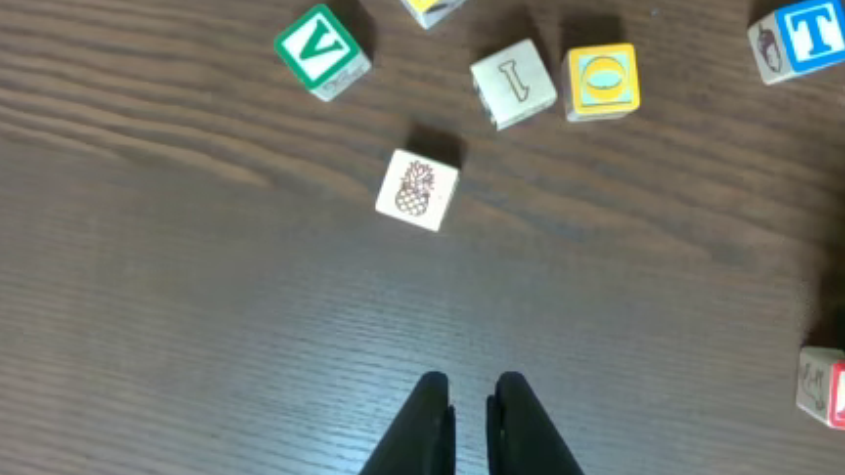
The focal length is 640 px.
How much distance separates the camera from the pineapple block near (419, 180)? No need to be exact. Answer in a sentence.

The pineapple block near (419, 180) appears at a camera distance of 0.29 m.

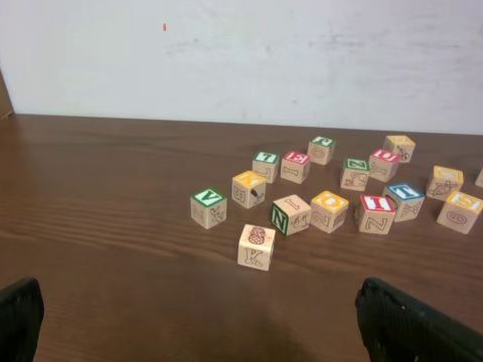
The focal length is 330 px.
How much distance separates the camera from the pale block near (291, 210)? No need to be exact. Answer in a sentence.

The pale block near (291, 210) appears at a camera distance of 0.34 m.

